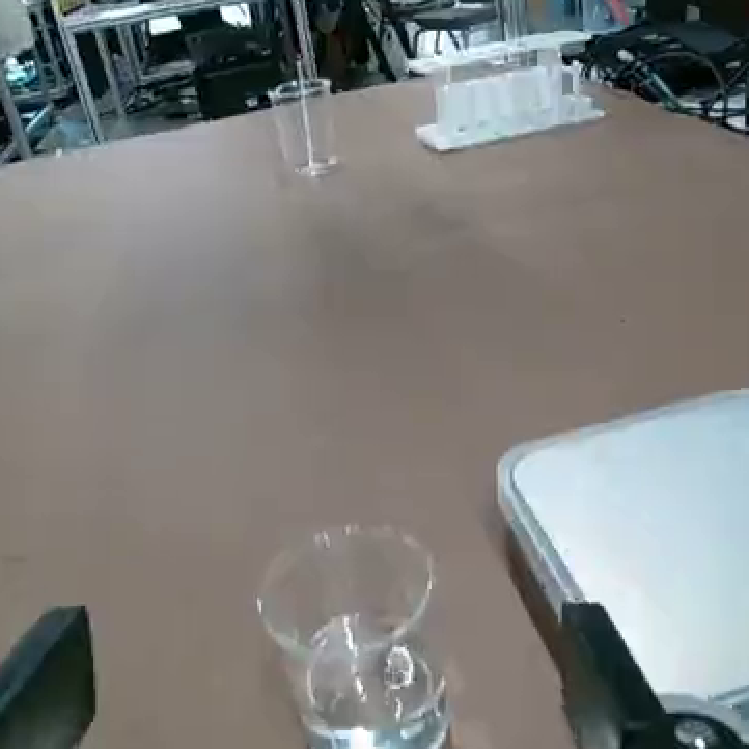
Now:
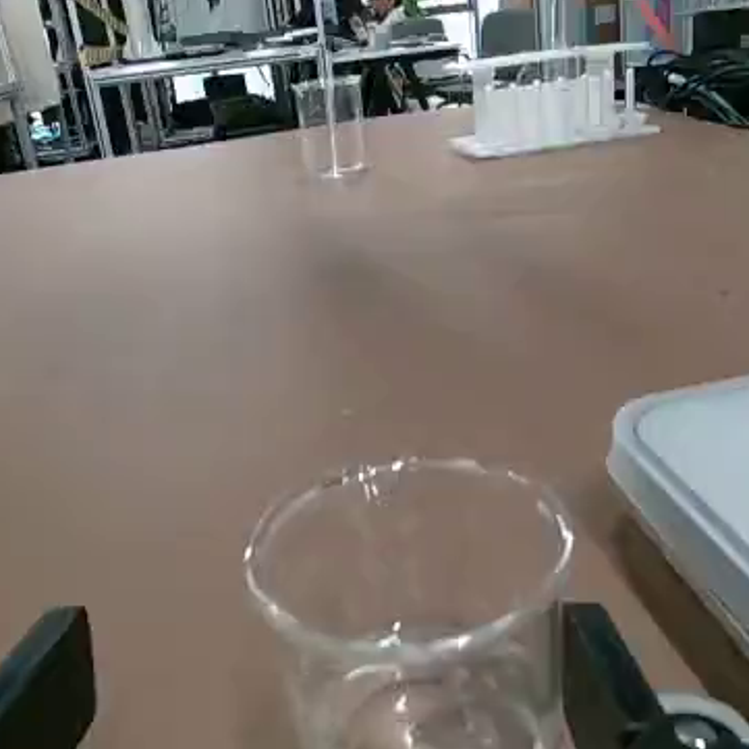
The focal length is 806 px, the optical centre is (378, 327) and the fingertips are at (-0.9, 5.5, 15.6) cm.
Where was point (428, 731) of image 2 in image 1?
[372, 680]
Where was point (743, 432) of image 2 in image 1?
[583, 476]
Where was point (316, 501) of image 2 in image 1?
[296, 562]
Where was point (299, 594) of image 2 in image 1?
[288, 615]
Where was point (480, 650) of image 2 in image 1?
[393, 642]
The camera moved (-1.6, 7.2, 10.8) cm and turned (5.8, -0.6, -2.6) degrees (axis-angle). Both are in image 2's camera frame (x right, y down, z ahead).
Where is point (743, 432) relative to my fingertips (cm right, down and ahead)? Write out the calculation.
Match in image 1: (583, 476)
Lens distortion: small
Corrected for the turn = (583, 476) rotated by (-5.8, 0.6, 2.6) degrees = (588, 573)
Disparity in x = 588 − 743 = -155 px
Pixels from centre = 588 − 378 = 210 px
Depth = (focal length × move right − pixels from centre × move ahead) / disparity = (806 × (-1.6) − 210 × 10.8) / (-155) = (-1289.6 − 2268) / (-155) = -3557.6 / (-155) = 23.0 cm
Right of the camera = (x − centre x) × depth / focal length = (743 − 378) × 23.0 / 806 = 10.4 cm
Down from the camera = (y − centre y) × depth / focal length = (432 − 327) × 23.0 / 806 = 3.0 cm
From the fingertips = (right, down, depth) − fingertips = (10.4, 3.0, 23.0) − (-0.9, 5.5, 15.6) = (11.3, -2.5, 7.4) cm
Between the fingers? no
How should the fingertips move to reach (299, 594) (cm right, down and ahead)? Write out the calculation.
Match in image 1: (288, 615)
Lens distortion: small
Corrected for the turn = (288, 615) rotated by (-5.8, 0.6, 2.6) degrees = (277, 706)
Disparity in y = 706 − 594 = 112 px
Pixels from centre = 706 − 327 = 379 px
Depth = (focal length × move down − pixels from centre × move ahead) / disparity = (806 × 7.2 − 379 × 10.8) / 112 = (5803.2 − 4093.2) / 112 = 1710 / 112 = 15.3 cm
Right of the camera = (x − centre x) × depth / focal length = (299 − 378) × 15.3 / 806 = -1.5 cm
Down from the camera = (y − centre y) × depth / focal length = (594 − 327) × 15.3 / 806 = 5.1 cm
From the fingertips = (right, down, depth) − fingertips = (-1.5, 5.1, 15.3) − (-0.9, 5.5, 15.6) = (-0.6, -0.4, -0.3) cm
Between the fingers? yes
